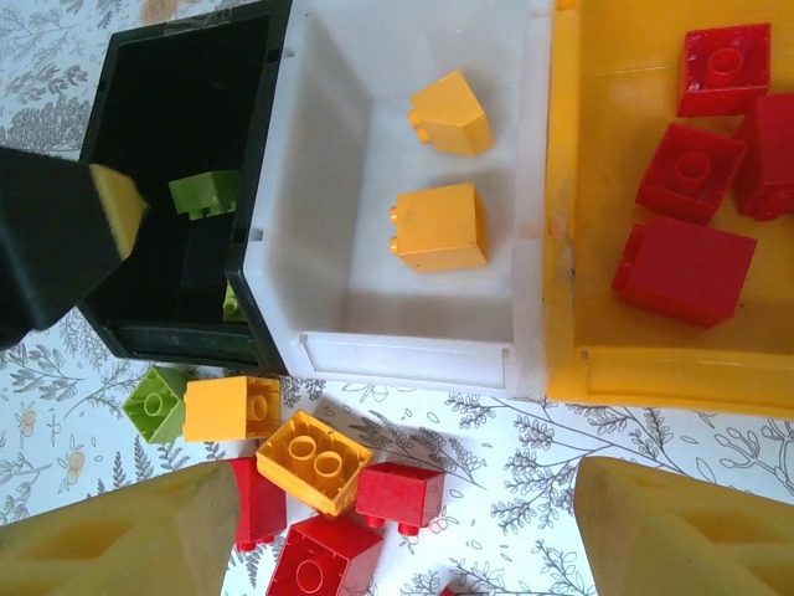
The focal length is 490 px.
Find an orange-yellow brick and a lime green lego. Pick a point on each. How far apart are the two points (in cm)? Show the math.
Orange-yellow brick: pixel (310, 460), depth ~ 23.0 cm
Lime green lego: pixel (153, 406), depth ~ 28.1 cm
Gap in the image plane ~ 10.3 cm
Depth gap = 28.1 - 23.0 = 5.1 cm
Distance = sqrt(gap in the image plane**2 + depth gap**2) = sqrt(10.3**2 + 5.1**2) = 11.5 cm
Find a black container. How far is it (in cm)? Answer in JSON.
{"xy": [182, 104], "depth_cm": 30.4}
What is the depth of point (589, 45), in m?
0.226
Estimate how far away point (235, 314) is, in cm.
26.8
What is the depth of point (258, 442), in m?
0.272
